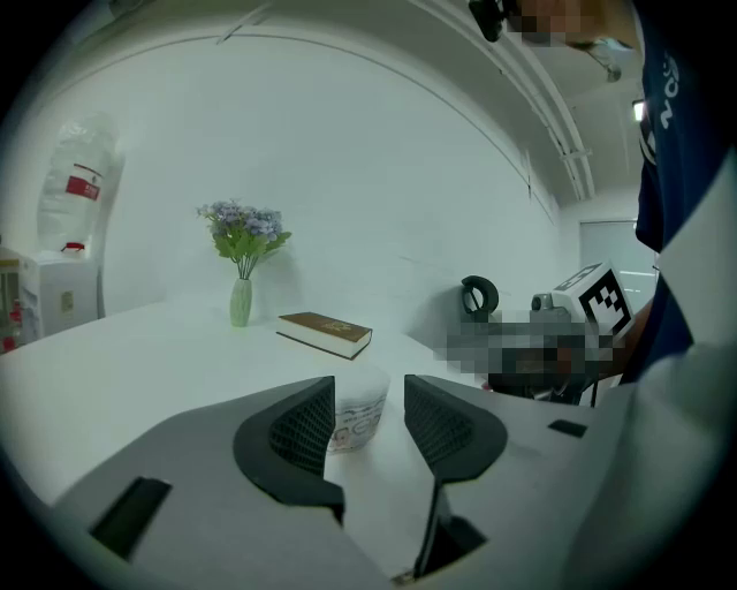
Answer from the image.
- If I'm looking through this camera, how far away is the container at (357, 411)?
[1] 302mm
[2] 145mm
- 2
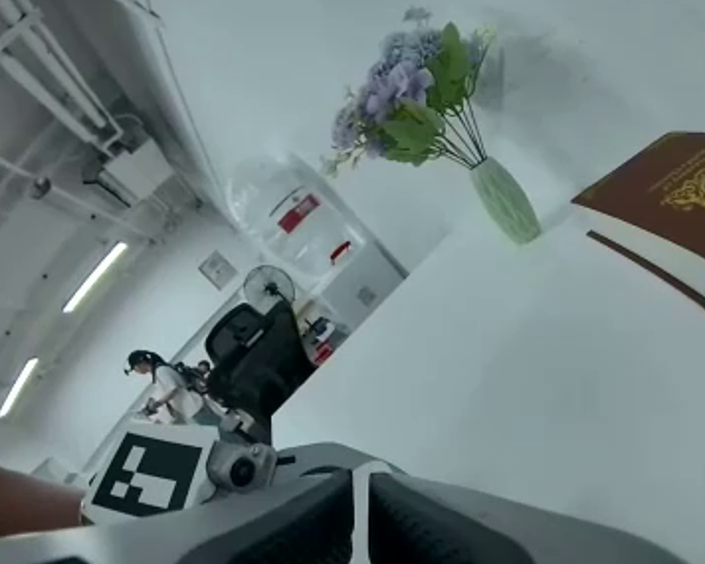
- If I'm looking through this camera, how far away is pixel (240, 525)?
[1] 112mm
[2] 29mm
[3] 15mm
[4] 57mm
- 4
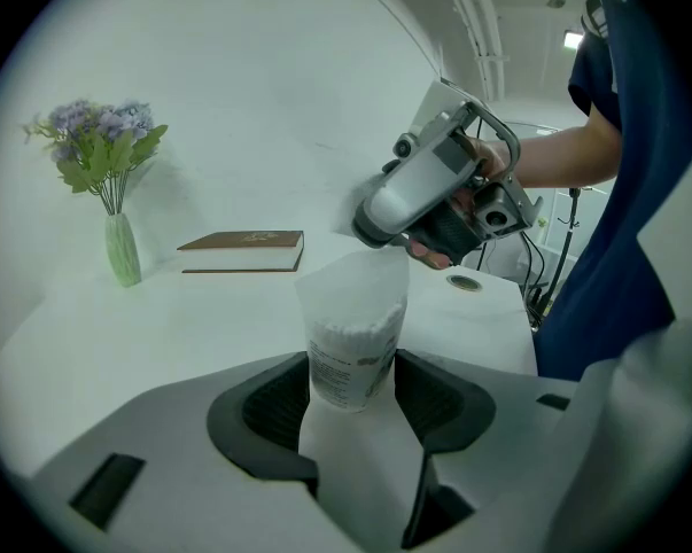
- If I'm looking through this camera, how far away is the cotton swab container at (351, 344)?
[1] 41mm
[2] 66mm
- 2
